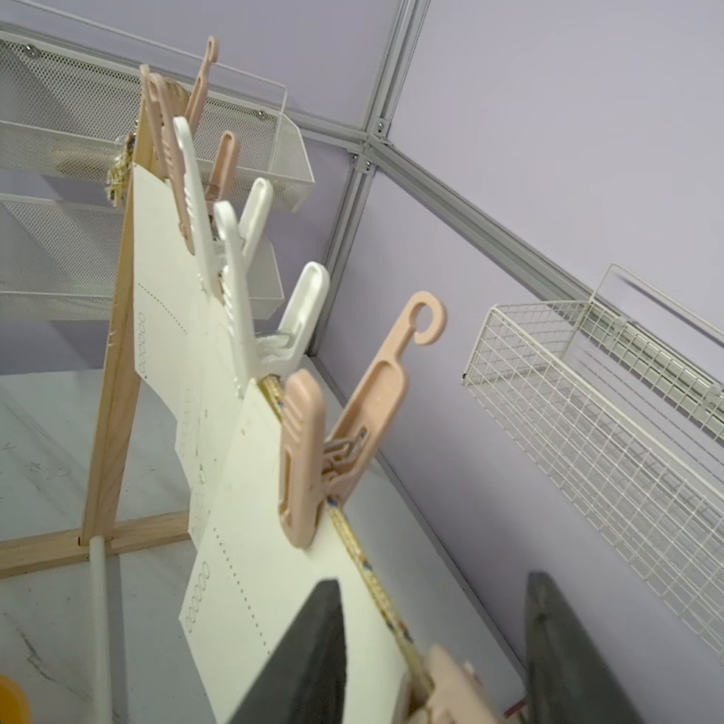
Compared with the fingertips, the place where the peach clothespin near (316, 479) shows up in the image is higher.
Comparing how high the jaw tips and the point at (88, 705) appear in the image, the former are higher.
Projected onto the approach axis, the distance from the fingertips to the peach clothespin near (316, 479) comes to 3.6 cm.
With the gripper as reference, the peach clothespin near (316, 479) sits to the left.
